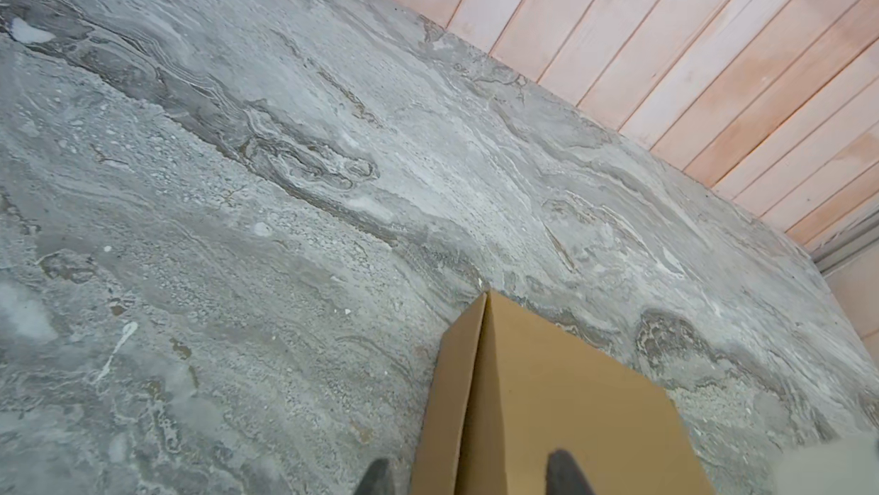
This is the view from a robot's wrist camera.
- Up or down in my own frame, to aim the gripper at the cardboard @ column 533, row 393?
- Move the gripper down.
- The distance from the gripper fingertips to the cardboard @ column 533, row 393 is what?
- About 0.156 metres from the cardboard @ column 533, row 393.
